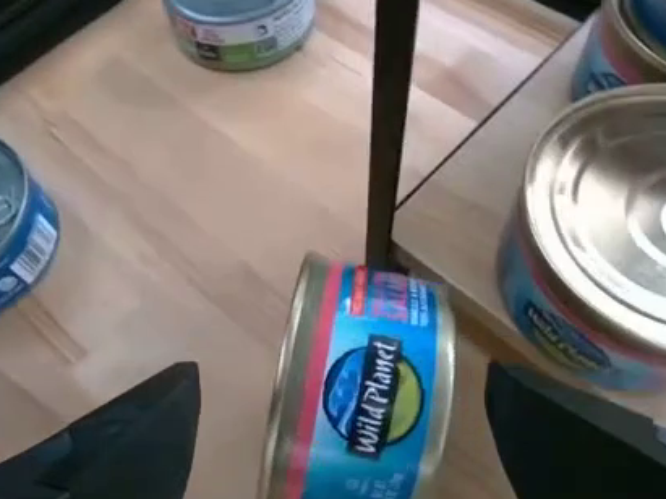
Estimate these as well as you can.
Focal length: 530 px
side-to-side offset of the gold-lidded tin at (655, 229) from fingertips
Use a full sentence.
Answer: Measured sideways from the fingers, the position of the gold-lidded tin at (655, 229) is 84 mm right.
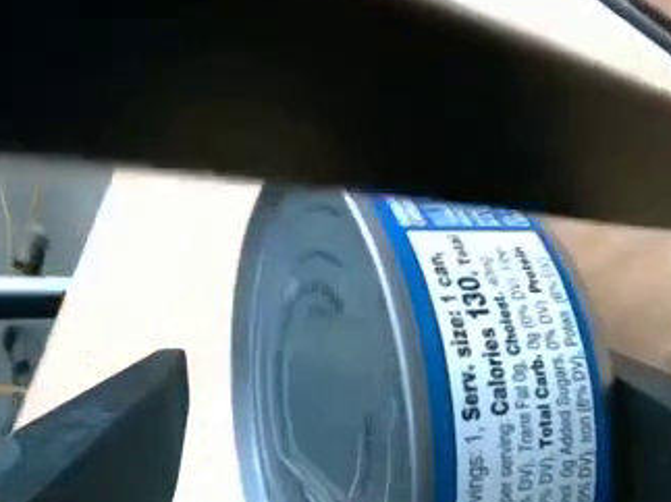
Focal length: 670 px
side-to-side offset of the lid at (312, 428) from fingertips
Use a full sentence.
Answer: Measured sideways from the fingers, the position of the lid at (312, 428) is 12 mm left.
